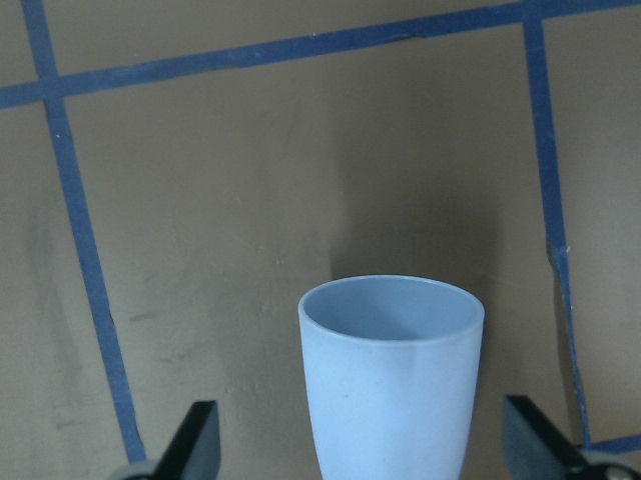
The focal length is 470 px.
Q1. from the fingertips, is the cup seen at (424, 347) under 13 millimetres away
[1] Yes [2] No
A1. [2] No

